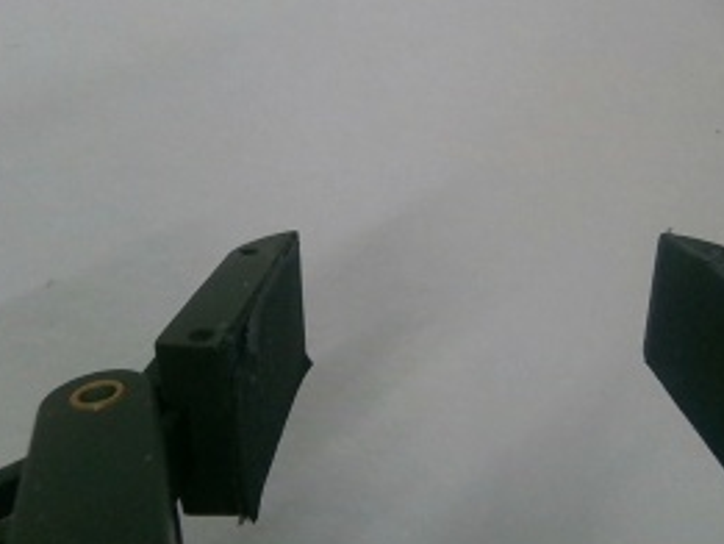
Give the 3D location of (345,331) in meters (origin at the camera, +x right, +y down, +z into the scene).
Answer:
(-0.004, 0.015, 0.153)

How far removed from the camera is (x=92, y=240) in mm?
147

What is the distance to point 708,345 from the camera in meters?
0.084

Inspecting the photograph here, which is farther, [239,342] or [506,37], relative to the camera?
[506,37]

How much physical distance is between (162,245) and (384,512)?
0.269 feet

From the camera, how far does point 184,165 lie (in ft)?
0.525

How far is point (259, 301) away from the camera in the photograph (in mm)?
83

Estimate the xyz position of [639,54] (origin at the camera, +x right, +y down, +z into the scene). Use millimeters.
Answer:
(110, -87, 229)

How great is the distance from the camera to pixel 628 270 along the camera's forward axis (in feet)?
0.604

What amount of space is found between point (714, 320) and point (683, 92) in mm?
182

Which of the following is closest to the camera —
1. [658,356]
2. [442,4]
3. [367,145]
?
[658,356]

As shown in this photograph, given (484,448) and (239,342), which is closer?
(239,342)

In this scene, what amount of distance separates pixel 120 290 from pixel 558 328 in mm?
115

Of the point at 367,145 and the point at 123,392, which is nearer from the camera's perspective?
the point at 123,392

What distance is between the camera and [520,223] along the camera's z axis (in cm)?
18.0

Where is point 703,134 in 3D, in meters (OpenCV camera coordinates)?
(0.132, -0.053, 0.220)

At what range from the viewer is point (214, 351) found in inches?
2.78

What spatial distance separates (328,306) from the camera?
0.507ft

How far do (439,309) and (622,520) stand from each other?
0.073m

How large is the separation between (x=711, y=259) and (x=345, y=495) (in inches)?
3.65

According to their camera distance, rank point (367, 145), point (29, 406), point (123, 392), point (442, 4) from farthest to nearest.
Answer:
point (442, 4), point (367, 145), point (29, 406), point (123, 392)

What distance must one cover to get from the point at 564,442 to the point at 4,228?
5.73 inches

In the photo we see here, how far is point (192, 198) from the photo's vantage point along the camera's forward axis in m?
0.157
